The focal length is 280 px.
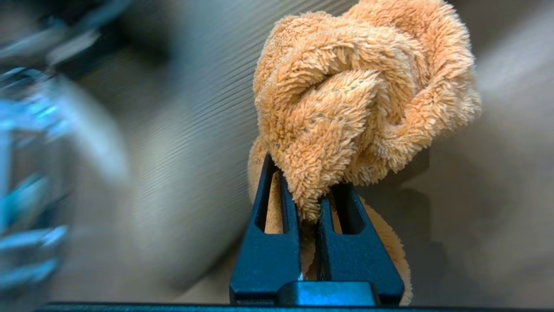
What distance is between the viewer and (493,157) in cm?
19.1

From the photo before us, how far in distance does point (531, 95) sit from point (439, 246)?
11.9cm

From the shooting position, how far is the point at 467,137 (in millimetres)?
202

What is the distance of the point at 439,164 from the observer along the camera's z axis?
213 mm

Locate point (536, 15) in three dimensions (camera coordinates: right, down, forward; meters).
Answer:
(0.165, -0.092, 0.178)

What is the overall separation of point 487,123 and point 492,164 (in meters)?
0.03

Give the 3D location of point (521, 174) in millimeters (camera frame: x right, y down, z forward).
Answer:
(159, 11, 181)

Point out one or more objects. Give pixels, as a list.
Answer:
- cloth [359, 82]

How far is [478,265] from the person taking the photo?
19.4cm

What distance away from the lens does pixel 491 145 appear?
0.19 metres

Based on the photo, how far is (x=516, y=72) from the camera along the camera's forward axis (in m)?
0.18

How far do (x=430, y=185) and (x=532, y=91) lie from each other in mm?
87

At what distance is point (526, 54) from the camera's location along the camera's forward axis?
0.18 metres

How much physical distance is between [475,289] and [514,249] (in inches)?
1.49

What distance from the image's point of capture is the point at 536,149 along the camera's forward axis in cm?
17.6

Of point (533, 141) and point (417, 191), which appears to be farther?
point (417, 191)
